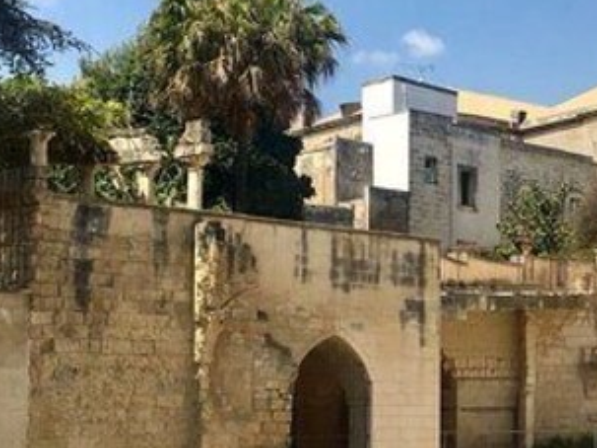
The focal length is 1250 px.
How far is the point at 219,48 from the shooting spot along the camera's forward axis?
23740 millimetres

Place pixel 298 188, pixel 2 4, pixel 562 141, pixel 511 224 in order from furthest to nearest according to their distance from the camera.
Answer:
pixel 562 141 → pixel 511 224 → pixel 298 188 → pixel 2 4

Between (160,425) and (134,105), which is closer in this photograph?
(160,425)

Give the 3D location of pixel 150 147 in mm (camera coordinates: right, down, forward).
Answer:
(-2349, -1219, 21250)

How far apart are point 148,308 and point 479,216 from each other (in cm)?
1738

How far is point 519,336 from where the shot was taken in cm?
2366

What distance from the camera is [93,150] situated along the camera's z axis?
18.0 meters

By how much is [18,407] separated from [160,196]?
912cm

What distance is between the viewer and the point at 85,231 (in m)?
16.8

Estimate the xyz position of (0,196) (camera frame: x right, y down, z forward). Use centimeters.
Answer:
(-370, -31, 1678)

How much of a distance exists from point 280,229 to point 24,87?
155 inches

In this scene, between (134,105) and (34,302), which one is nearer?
(34,302)

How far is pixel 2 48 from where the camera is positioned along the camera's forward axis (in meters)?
16.0

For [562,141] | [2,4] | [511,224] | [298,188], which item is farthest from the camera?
[562,141]

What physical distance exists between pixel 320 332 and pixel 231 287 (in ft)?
5.86

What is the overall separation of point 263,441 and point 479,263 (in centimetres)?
692

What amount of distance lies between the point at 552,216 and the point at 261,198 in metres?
9.41

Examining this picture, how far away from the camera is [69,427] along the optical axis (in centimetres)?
1639

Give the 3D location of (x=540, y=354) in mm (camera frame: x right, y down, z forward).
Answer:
(4626, 2480, 23587)

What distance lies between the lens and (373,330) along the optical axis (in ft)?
63.9

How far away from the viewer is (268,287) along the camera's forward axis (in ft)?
60.3

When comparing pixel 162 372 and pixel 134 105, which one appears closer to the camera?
pixel 162 372

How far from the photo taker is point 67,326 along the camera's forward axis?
16526 millimetres
